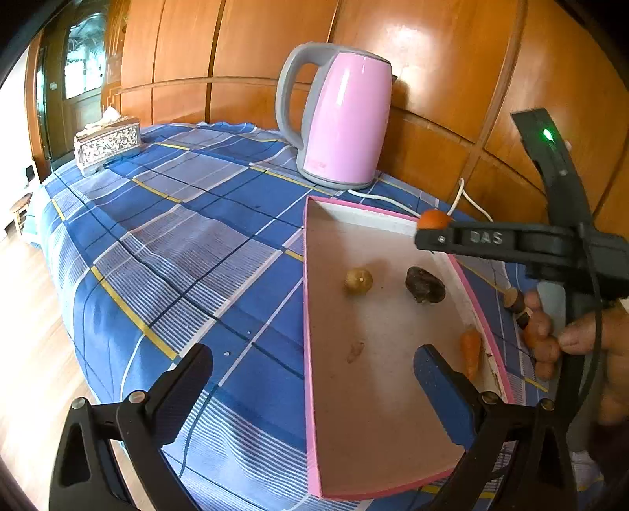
Not the pixel distance, the real one: how far is the surface at column 251, row 443 from the surface at column 175, row 421? Answer in inches.
3.5 inches.

Not the pixel distance, the real one: how far is the surface at column 192, row 423 from the surface at column 328, row 171? Answer in inches.
14.8 inches.

Not the pixel distance, the real one: how far is the surface at column 250, row 343 from the surface at column 330, row 72? Answer in inches.
14.5 inches.

Of the surface at column 326, row 184 and the surface at column 330, row 72, which one is farther from the camera?
The surface at column 326, row 184.

